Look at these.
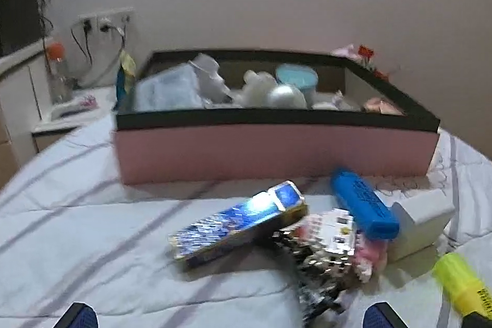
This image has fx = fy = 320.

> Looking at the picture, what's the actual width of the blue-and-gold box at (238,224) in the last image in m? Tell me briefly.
Looks like 0.023 m.
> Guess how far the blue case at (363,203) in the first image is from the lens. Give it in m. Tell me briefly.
Close to 0.183 m.
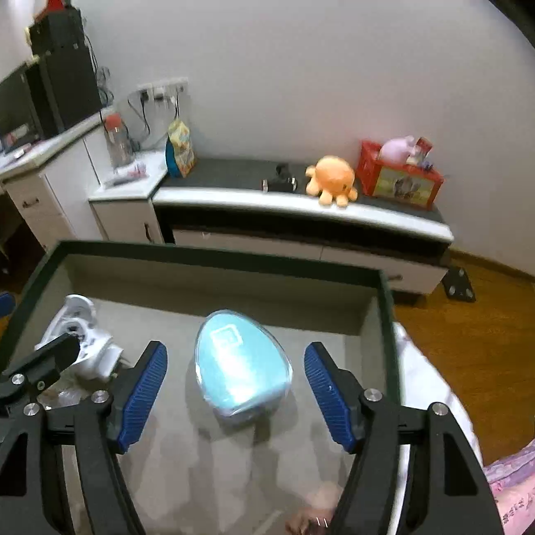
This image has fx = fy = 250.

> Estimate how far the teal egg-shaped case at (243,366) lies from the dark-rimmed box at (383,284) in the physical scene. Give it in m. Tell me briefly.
I get 0.106 m.
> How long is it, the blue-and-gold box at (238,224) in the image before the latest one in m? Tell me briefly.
Estimated 0.079 m.
